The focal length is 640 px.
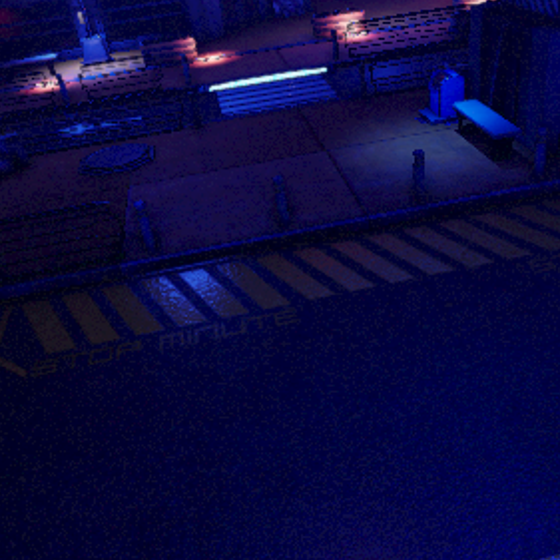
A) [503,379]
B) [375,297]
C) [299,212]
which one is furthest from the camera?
[299,212]

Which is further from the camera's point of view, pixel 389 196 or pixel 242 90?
pixel 242 90

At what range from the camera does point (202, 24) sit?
94.9 ft

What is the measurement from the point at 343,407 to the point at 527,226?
5844 millimetres

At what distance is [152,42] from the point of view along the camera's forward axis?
26351 mm

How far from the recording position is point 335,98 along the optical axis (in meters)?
19.6

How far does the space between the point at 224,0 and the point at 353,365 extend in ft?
81.5

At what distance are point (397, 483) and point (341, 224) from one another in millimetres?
6237

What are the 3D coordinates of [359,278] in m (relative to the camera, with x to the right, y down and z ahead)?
(1.46, -0.06, 11.38)

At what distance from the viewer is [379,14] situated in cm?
2934

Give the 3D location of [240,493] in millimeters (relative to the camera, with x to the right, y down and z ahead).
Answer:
(-460, 2562, 7830)

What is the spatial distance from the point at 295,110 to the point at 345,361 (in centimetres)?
1147

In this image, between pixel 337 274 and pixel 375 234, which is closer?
pixel 337 274

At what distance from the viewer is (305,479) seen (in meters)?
7.86

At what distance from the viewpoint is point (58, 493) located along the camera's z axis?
824 centimetres

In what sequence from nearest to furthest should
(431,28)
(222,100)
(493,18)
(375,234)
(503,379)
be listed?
(503,379)
(375,234)
(493,18)
(222,100)
(431,28)

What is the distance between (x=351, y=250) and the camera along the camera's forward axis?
12.2m

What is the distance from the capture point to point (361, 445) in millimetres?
8173

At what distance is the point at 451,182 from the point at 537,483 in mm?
7811

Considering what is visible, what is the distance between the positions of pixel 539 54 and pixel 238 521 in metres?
11.3

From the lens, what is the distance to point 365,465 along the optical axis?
7905 millimetres

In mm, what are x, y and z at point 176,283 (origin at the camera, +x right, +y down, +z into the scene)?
(-1910, 51, 12052)

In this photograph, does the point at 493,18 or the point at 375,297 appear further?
the point at 493,18
